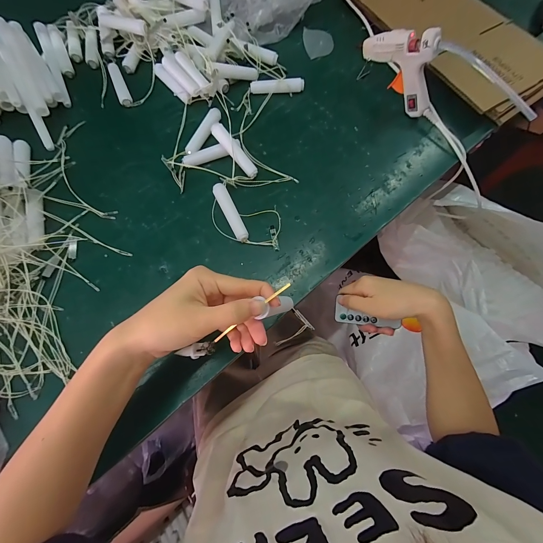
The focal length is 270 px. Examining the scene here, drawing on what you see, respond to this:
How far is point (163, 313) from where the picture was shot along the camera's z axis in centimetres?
21.1

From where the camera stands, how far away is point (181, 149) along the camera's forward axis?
1.388 ft

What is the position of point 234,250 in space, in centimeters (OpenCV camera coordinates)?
(-5.2, -3.0, 37.5)

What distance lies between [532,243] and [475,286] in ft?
0.56

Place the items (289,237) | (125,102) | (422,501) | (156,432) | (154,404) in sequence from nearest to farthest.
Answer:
(422,501) → (154,404) → (289,237) → (125,102) → (156,432)

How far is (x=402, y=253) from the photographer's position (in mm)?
656

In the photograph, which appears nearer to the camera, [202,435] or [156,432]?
[202,435]

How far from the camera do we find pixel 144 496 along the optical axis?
2.866 feet

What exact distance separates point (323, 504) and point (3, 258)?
0.45 meters

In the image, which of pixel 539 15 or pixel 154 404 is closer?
pixel 154 404

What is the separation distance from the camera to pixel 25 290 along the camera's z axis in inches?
13.51

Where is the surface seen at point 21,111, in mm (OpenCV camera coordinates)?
(-386, -247, 415)

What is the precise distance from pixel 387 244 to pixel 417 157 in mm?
248

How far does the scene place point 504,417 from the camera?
5.160 ft

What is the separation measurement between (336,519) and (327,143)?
1.517 feet

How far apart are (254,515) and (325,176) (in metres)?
0.42

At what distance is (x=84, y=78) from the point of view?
472 millimetres

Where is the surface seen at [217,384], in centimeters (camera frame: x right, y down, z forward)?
(-12.1, 25.3, 60.5)

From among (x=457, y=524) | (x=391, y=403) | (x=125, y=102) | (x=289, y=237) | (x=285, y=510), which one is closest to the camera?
(x=457, y=524)

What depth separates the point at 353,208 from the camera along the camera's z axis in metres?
0.40

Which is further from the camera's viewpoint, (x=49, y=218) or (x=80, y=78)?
(x=80, y=78)

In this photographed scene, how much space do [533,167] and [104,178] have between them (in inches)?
61.43

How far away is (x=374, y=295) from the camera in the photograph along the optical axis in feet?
1.10
